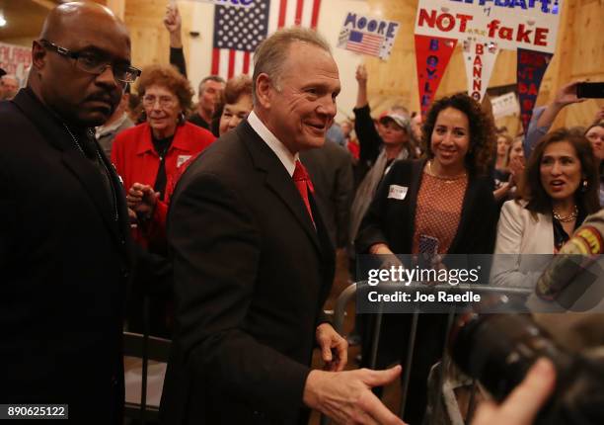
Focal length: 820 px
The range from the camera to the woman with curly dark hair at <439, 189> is 2.43 m.
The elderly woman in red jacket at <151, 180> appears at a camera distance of 2.54 m.
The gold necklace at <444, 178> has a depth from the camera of 2.45 m.
